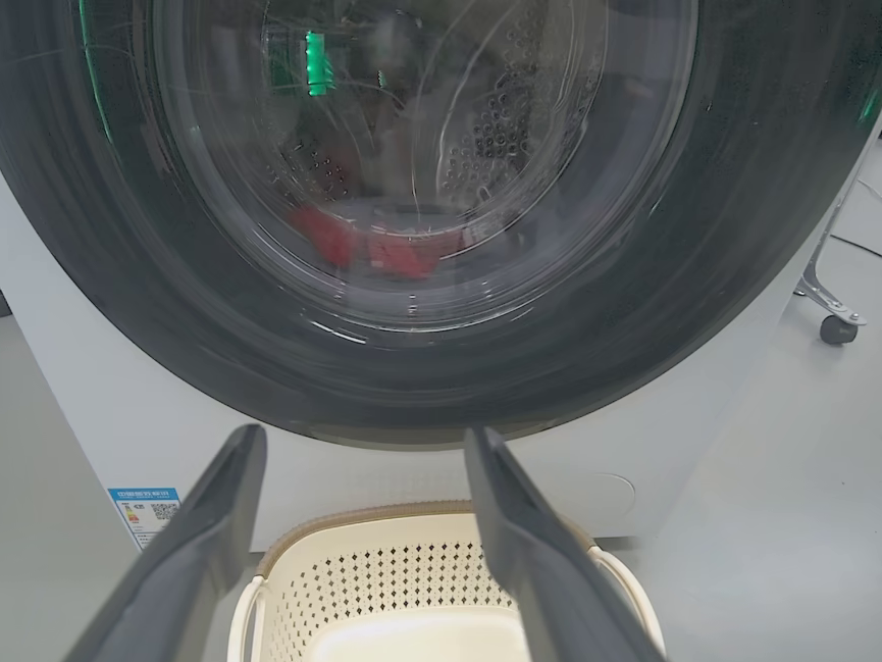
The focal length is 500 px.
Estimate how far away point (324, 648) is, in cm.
44.9
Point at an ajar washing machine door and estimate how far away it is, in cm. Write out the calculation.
Pixel: (59, 235)
Opposite edges: (32, 223), (816, 223)
Size in pixels = 816 - 32 = 784 px
Physical size ~ 43.7 cm
Depth = focal length * physical size / size in pixels = 500 * 43.7 / 784 = 27.9 cm
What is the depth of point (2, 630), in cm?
47.4
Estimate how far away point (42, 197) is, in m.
0.256
